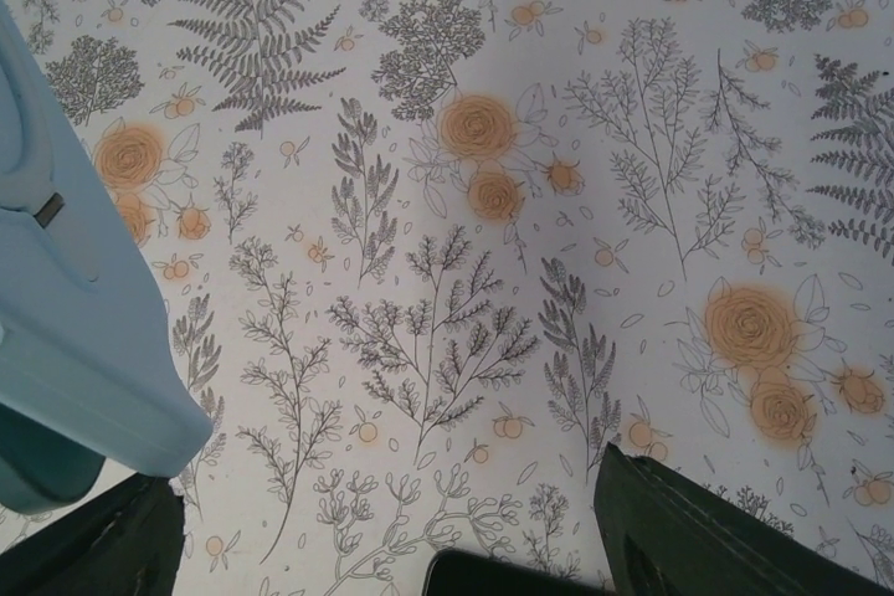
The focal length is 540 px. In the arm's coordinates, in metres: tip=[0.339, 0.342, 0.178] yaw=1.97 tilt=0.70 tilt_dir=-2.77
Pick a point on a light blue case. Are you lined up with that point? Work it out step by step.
Light blue case: pixel (13, 307)
Where the gripper would land if it went straight down: (397, 463)
Error right in the picture ≈ -0.050 m
Error up in the picture ≈ 0.025 m
Picture right, in the arm's axes = (cos(yaw), sin(yaw)) = (cos(1.97), sin(1.97)) = (-0.389, 0.921)
Picture up, in the arm's axes = (-sin(yaw), cos(yaw)) = (-0.921, -0.389)
Move = error right · picture right + error up · picture up = -0.050 · (-0.389, 0.921) + 0.025 · (-0.921, -0.389) = (-0.004, -0.056) m
Goal = tip + move = (0.339, 0.342) + (-0.004, -0.056) = (0.335, 0.286) m
Distance to move = √((-0.004)² + (-0.056)²) = 0.056 m
Lined up (within 0.02 m)? 0.056 ≥ 0.02, so no
